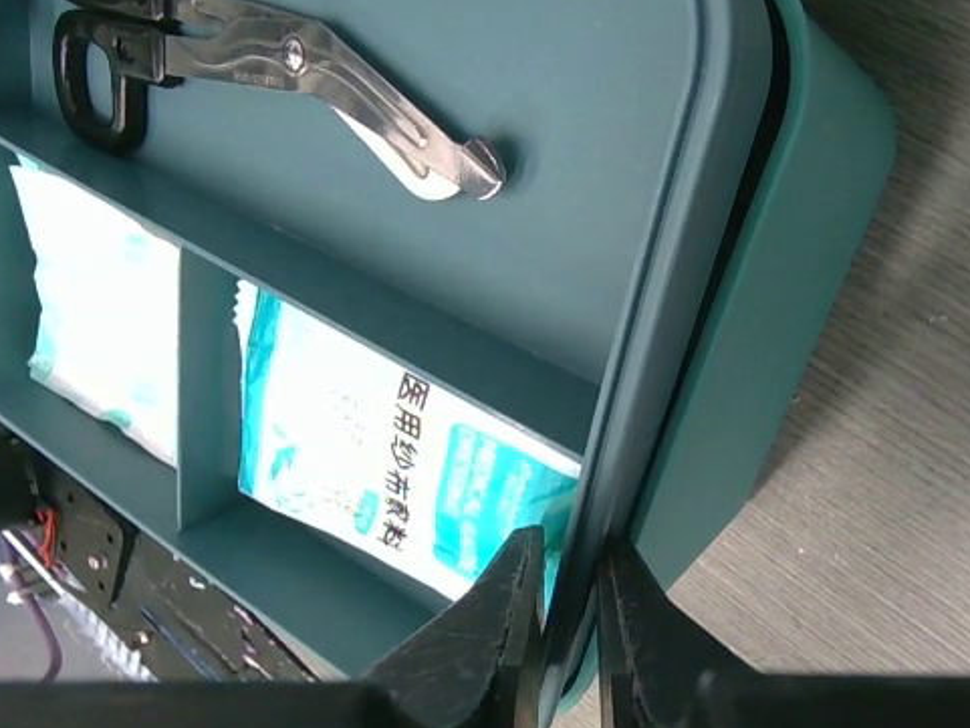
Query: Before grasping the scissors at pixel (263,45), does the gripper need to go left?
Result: Yep
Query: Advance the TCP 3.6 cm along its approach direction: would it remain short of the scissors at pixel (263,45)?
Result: Yep
